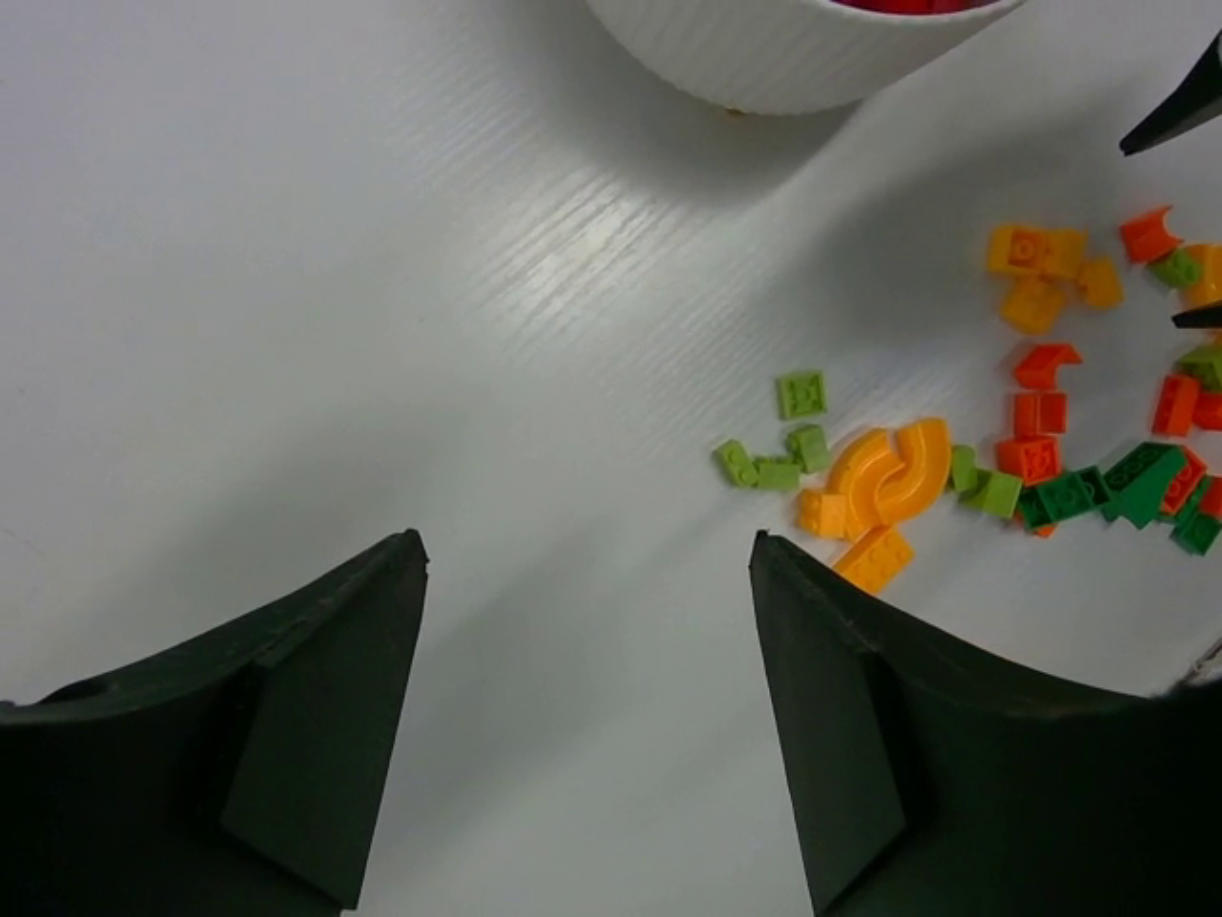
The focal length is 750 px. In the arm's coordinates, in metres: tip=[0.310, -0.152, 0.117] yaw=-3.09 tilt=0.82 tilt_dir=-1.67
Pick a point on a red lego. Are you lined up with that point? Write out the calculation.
Red lego: at (1180, 390)
Where the gripper would land if lowered straight down: (546, 492)
Gap right in the picture ≈ 0.254 m
Gap up in the picture ≈ 0.035 m
Picture right, in the arm's axes = (cos(yaw), sin(yaw)) = (cos(-3.09), sin(-3.09)) = (-0.999, -0.052)
Picture up, in the arm's axes = (-sin(yaw), cos(yaw)) = (0.052, -0.999)
Move = gap right × picture right + gap up × picture up = 0.254 × (-0.999, -0.052) + 0.035 × (0.052, -0.999) = (-0.252, -0.048) m
Goal = tip + move = (0.310, -0.152) + (-0.252, -0.048) = (0.058, -0.200) m
Distance to move = √((-0.252)² + (-0.048)²) = 0.257 m
Lined up (within 0.02 m)? 0.257 ≥ 0.02, so no
